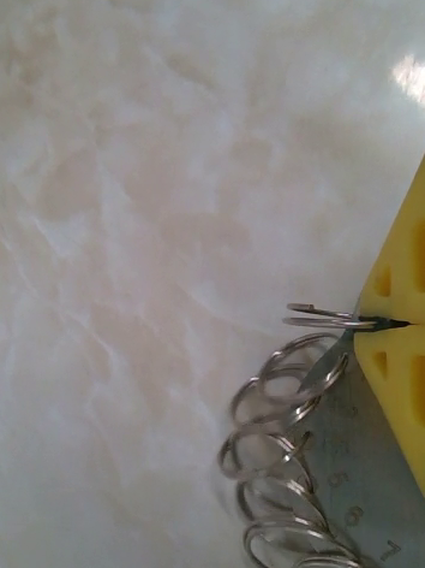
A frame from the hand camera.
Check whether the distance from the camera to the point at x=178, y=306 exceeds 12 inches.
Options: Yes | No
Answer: No
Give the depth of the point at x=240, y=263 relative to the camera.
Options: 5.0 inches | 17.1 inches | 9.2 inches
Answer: 5.0 inches
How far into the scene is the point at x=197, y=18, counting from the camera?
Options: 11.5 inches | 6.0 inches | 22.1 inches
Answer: 6.0 inches
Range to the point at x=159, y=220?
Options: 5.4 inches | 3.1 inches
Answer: 5.4 inches
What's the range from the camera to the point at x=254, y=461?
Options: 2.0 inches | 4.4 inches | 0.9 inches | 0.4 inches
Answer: 4.4 inches
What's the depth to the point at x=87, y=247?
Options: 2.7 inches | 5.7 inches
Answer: 5.7 inches
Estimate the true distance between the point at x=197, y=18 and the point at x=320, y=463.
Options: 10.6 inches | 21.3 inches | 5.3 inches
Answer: 5.3 inches
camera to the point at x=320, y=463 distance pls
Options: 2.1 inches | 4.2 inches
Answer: 4.2 inches
